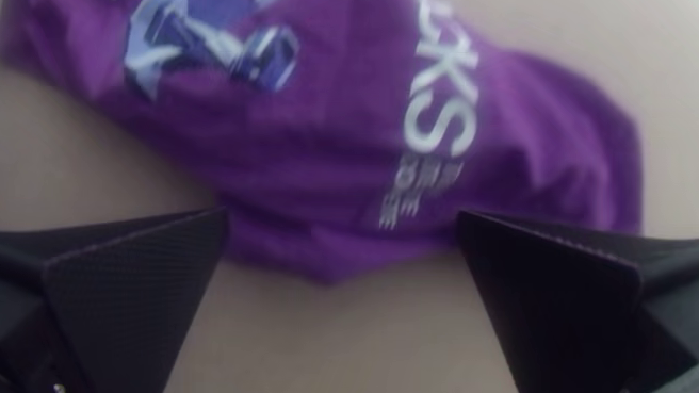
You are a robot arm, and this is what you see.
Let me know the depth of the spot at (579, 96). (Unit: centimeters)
14.5
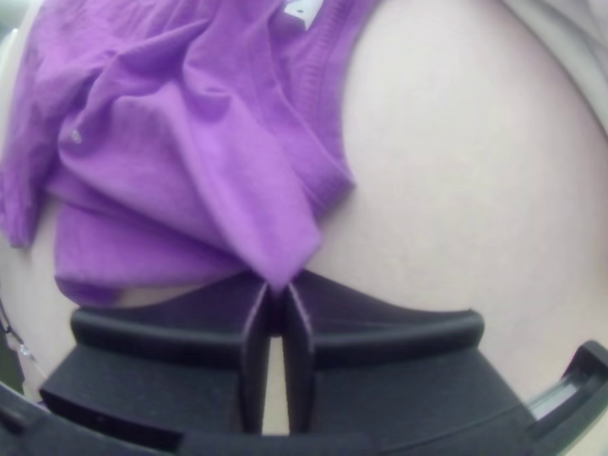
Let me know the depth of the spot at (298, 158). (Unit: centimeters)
12.9
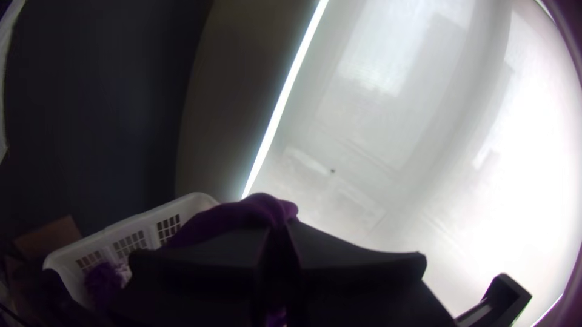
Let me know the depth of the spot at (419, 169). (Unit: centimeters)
48.6
